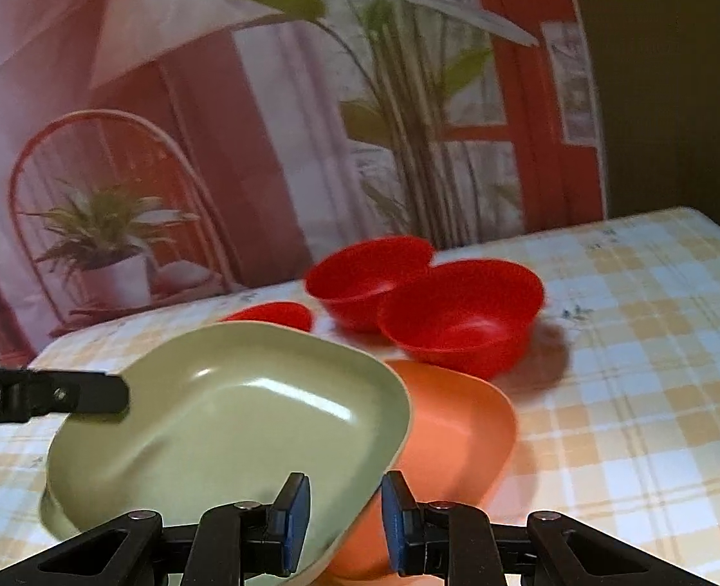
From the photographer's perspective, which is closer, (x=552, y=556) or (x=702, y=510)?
(x=552, y=556)

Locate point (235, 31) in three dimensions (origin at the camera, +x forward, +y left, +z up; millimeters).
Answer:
(524, 148, 332)

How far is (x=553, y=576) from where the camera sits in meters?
0.063

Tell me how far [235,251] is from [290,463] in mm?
540

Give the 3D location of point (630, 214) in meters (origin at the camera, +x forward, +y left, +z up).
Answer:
(0.558, -0.354, 0.116)

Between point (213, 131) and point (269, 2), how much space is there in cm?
18.9

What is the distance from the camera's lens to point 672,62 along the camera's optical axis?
1.503 ft

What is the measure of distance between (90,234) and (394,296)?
58.6 cm

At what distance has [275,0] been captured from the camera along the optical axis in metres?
0.499

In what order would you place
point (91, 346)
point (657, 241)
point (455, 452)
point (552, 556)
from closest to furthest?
point (552, 556) → point (455, 452) → point (657, 241) → point (91, 346)

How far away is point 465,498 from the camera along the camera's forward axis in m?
0.240

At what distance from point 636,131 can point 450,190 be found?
25.8cm

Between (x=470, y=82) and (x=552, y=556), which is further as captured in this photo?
(x=470, y=82)

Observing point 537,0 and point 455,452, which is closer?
point 455,452

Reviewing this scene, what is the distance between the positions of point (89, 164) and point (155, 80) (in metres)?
0.181

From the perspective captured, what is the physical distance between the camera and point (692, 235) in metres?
0.436

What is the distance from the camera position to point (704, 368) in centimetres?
27.5

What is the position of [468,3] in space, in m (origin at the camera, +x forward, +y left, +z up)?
(0.471, -0.123, 0.337)

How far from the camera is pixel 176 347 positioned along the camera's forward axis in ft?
0.762

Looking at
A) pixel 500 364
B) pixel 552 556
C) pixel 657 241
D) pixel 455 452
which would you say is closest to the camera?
pixel 552 556

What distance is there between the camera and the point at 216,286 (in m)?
0.732

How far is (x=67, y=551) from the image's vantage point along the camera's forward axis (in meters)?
0.062

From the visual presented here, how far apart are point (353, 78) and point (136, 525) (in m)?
0.557
